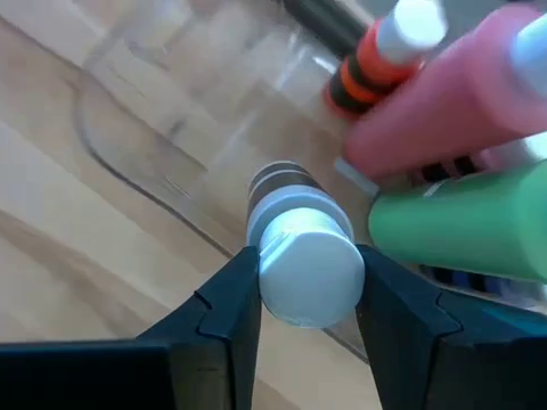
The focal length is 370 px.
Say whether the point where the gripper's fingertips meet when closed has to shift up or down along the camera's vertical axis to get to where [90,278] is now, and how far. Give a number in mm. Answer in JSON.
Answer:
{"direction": "down", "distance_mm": 29}

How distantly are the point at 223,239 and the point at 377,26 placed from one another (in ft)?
0.51

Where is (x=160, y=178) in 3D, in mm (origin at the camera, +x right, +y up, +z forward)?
(-75, 18, 246)

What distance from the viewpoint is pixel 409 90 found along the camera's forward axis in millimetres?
176

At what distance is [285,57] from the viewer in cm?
26.4

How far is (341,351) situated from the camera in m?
0.26

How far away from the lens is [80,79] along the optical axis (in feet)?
0.80

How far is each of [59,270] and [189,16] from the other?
0.19 m

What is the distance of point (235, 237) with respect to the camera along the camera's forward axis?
0.823 ft

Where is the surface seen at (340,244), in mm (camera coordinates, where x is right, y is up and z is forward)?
(16, -10, 91)

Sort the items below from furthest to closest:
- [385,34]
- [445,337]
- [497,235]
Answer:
[385,34]
[497,235]
[445,337]

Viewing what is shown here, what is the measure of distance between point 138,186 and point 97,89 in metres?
0.07

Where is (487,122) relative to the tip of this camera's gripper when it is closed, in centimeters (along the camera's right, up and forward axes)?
(6.8, 4.8, 2.8)

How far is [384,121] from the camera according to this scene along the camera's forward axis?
0.656 ft

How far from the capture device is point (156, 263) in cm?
24.2

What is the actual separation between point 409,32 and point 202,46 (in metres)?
0.15

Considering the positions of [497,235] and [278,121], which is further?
[278,121]

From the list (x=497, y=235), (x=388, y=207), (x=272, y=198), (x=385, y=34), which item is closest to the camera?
(x=272, y=198)

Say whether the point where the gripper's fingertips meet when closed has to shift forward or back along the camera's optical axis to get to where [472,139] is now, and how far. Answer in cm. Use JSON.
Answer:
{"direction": "forward", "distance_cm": 4.1}

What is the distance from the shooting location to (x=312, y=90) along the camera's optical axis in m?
0.27

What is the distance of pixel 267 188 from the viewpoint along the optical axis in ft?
0.46

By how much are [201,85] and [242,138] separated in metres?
0.04

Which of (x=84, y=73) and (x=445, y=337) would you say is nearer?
(x=445, y=337)

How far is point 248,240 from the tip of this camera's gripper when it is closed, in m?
0.02

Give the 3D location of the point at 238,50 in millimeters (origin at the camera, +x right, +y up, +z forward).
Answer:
(-24, 109, 259)

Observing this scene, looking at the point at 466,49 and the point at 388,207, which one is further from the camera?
the point at 388,207

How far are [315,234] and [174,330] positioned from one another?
0.135 feet
